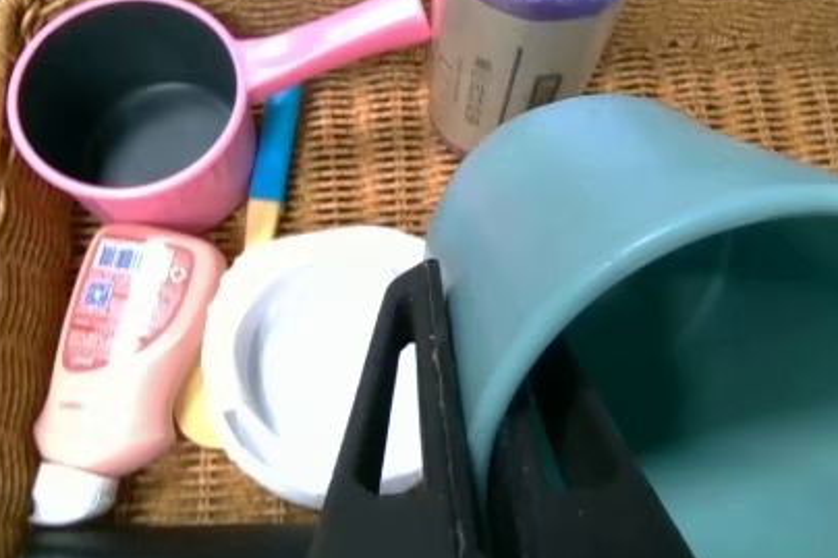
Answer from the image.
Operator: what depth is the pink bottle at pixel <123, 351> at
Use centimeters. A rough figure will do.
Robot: About 24 cm
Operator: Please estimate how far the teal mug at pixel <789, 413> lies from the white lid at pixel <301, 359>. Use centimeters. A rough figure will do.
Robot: About 16 cm
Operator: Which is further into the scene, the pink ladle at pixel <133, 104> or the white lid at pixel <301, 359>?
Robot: The pink ladle
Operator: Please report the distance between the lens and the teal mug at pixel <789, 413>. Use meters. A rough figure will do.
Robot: About 0.14 m
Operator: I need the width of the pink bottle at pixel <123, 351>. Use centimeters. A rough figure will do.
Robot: About 5 cm
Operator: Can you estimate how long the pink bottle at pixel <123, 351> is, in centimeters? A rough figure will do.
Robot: About 11 cm
